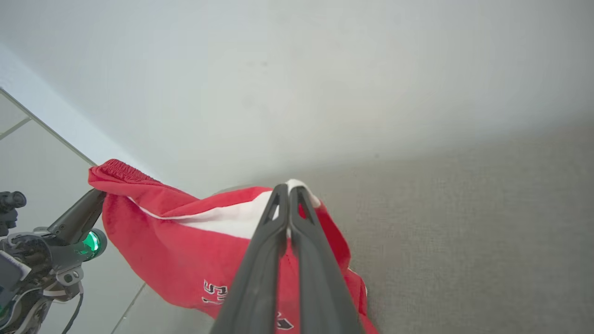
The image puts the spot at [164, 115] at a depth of 76 cm.
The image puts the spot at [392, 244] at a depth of 31 cm.
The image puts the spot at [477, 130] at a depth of 49 cm.
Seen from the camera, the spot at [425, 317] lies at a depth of 24 cm.
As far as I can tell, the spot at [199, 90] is 64 cm from the camera.
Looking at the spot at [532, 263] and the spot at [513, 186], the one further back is the spot at [513, 186].
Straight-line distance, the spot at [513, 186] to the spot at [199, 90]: 72 cm.
